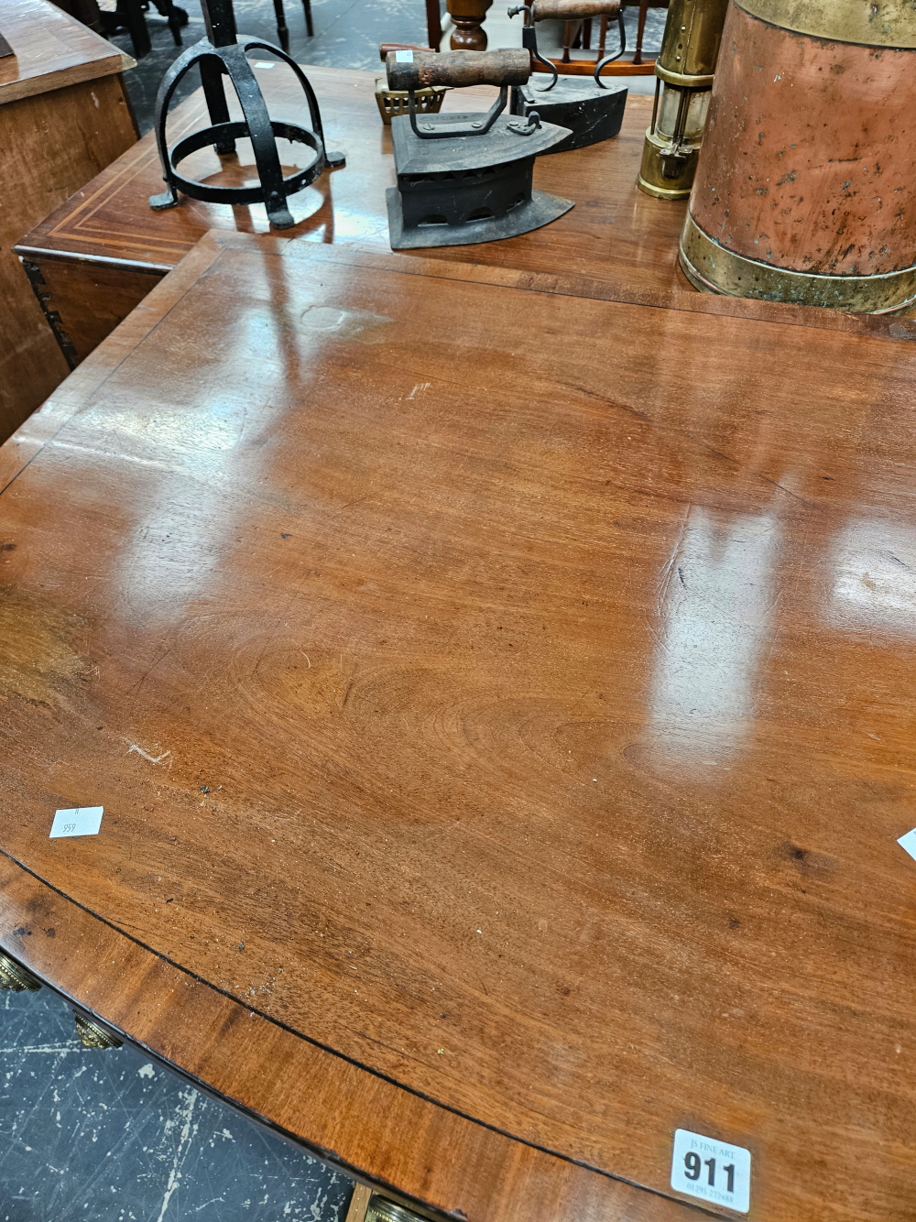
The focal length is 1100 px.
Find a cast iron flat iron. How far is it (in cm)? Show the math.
Position in the image: (465, 156)
Endpoints: (458, 53), (473, 241)
Span in the image = √((473 - 458)² + (241 - 53)²) = 189 px
Physical span ≈ 18.7 cm
Depth = focal length · physical span / span in the image = 1100 · 18.7 / 189 = 108.8 cm
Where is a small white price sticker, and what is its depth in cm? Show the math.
Position in the image: (711, 1171)
Endpoints: (674, 1145), (750, 1196)
Span in the image = √((750 - 674)² + (1196 - 1145)²) = 92 px
Physical span ≈ 4.7 cm
Depth = focal length · physical span / span in the image = 1100 · 4.7 / 92 = 56.2 cm
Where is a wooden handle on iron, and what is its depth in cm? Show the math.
Position in the image: (457, 69)
Endpoints: (387, 70), (530, 66)
Span in the image = √((530 - 387)² + (70 - 66)²) = 143 px
Physical span ≈ 13.8 cm
Depth = focal length · physical span / span in the image = 1100 · 13.8 / 143 = 106.2 cm
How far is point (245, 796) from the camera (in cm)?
68.4
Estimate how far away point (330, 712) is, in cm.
71.6
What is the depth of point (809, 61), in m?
0.83
